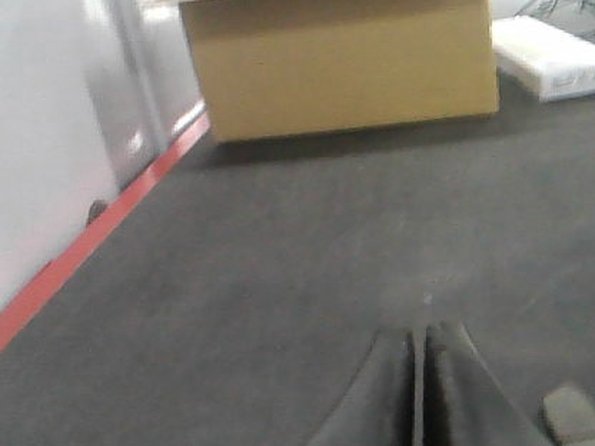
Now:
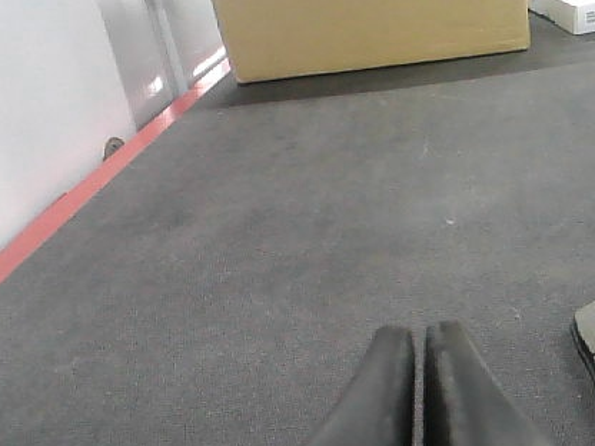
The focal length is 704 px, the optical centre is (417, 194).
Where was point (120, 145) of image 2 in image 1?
[104, 208]
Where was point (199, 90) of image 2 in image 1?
[179, 150]
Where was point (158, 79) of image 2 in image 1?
[138, 136]
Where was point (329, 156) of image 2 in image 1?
[310, 225]
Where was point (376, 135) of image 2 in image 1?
[355, 203]
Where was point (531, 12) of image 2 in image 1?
[499, 76]
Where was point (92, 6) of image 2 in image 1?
[78, 73]
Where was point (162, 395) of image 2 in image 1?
out of view
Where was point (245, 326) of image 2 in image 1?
[235, 407]
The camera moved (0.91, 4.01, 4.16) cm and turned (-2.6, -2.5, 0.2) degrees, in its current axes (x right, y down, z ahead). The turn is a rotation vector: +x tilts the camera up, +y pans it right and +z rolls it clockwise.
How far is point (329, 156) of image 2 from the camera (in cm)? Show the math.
Same point in image 1: (310, 225)
Lens distortion: small
Corrected for the turn = (310, 225) rotated by (2.6, 2.5, -0.2) degrees = (341, 193)
Disparity in y = 193 - 156 = 37 px
Pixels from centre = 193 - 194 = -1 px
Depth = (focal length * move down - pixels from centre * move ahead) / disparity = (704 * 4.01 - (-1) * 4.16) / 37 = (2823.04 - (-4.16)) / 37 = 2827.2 / 37 = 76.4 cm
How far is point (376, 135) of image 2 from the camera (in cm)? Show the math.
Same point in image 1: (355, 203)
Lens distortion: small
Corrected for the turn = (355, 203) rotated by (2.6, 2.5, -0.2) degrees = (386, 171)
Disparity in y = 171 - 135 = 36 px
Pixels from centre = 171 - 194 = -23 px
Depth = (focal length * move down - pixels from centre * move ahead) / disparity = (704 * 4.01 - (-23) * 4.16) / 36 = (2823.04 - (-95.68)) / 36 = 2918.72 / 36 = 81.1 cm
